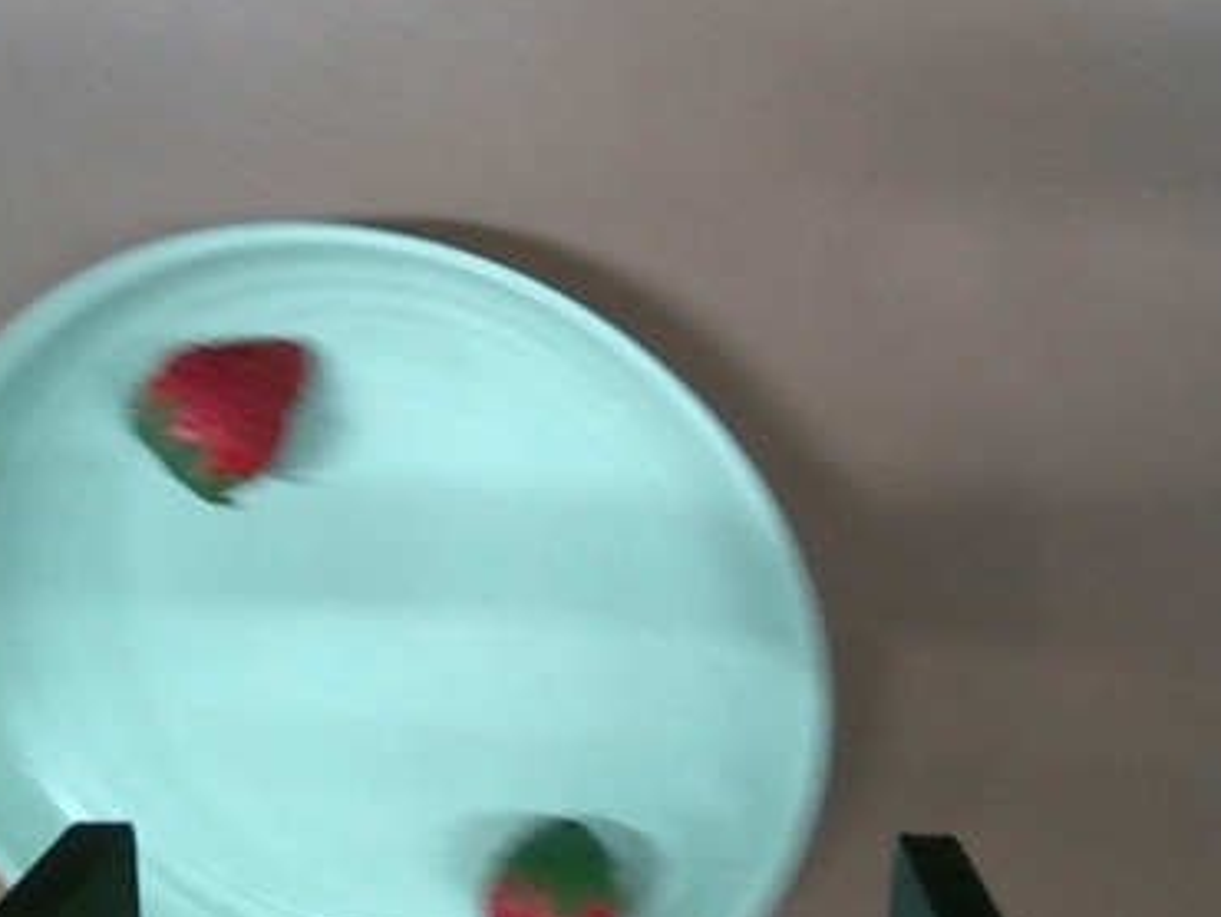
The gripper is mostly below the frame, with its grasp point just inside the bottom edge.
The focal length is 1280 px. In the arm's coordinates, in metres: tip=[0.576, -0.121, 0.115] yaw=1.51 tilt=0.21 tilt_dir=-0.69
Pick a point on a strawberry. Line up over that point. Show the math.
Strawberry: pixel (216, 400)
Spot straight below the gripper: (615, 576)
Error right in the picture ≈ -0.074 m
Error up in the picture ≈ 0.045 m
Picture right, in the arm's axes = (cos(yaw), sin(yaw)) = (cos(1.51), sin(1.51)) = (0.061, 0.998)
Picture up, in the arm's axes = (-sin(yaw), cos(yaw)) = (-0.998, 0.061)
Move = error right × picture right + error up × picture up = -0.074 × (0.061, 0.998) + 0.045 × (-0.998, 0.061) = (-0.049, -0.071) m
New position = tip + move = (0.576, -0.121) + (-0.049, -0.071) = (0.527, -0.192) m
Distance to move = √((-0.049)² + (-0.071)²) = 0.086 m
Lined up before the move (within 0.02 m)? 0.086 ≥ 0.02, so no
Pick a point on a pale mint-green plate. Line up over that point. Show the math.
Pale mint-green plate: pixel (509, 598)
Spot straight below the gripper: (615, 576)
Error right in the picture ≈ -0.023 m
Error up in the picture ≈ -0.006 m
Picture right, in the arm's axes = (cos(yaw), sin(yaw)) = (cos(1.51), sin(1.51)) = (0.061, 0.998)
Picture up, in the arm's axes = (-sin(yaw), cos(yaw)) = (-0.998, 0.061)
Move = error right × picture right + error up × picture up = -0.023 × (0.061, 0.998) + (-0.006) × (-0.998, 0.061) = (0.005, -0.023) m
New position = tip + move = (0.576, -0.121) + (0.005, -0.023) = (0.581, -0.144) m
Distance to move = √(0.005² + (-0.023)²) = 0.024 m
Lined up before the move (within 0.02 m)? 0.024 ≥ 0.02, so no
